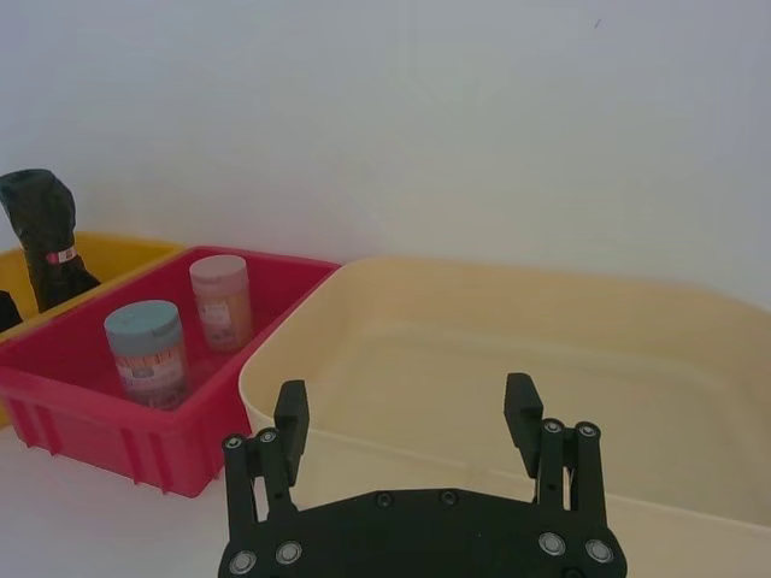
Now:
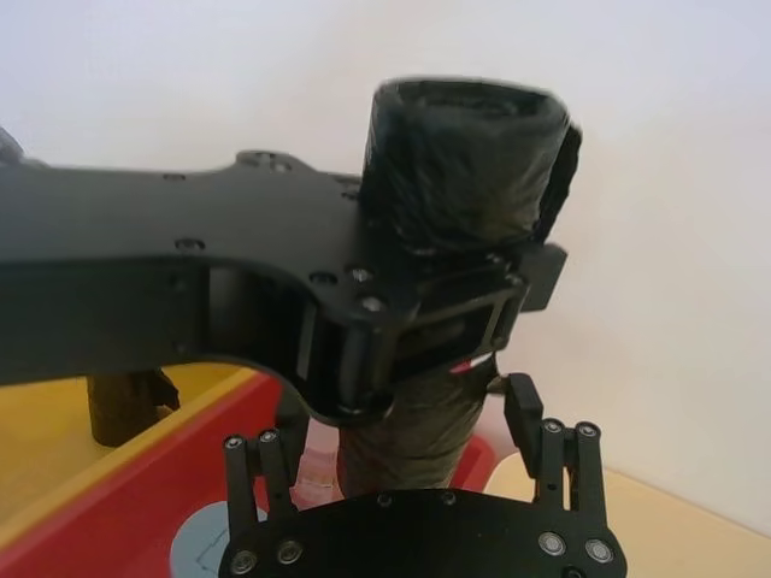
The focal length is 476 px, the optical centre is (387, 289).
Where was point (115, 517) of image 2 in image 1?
[69, 342]
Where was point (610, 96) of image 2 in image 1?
out of view
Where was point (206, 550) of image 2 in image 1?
[130, 318]
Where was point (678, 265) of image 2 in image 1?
[406, 88]
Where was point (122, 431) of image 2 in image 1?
hidden
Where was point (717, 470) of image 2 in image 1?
[482, 228]
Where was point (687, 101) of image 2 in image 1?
out of view
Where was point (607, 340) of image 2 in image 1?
[389, 158]
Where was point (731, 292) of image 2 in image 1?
[439, 96]
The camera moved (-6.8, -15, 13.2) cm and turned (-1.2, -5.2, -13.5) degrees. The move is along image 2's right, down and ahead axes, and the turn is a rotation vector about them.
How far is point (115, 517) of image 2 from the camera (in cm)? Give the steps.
In image 1: (69, 342)
Lens distortion: small
Without the rotation = (69, 342) rotated by (1.2, 5.2, 13.5) degrees = (126, 263)
Shift in y = 263 - 517 = -254 px
Pixels from centre = 263 - 289 = -26 px
Depth = (focal length * move down - pixels from centre * move ahead) / shift = (476 * (-15) - (-26) * 13.2) / (-254) = (-7140 - (-343.2)) / (-254) = -6796.8 / (-254) = 26.8 cm
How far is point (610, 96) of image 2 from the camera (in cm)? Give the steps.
In image 1: out of view, so can't triangulate
Depth by eye: about 23.9 cm
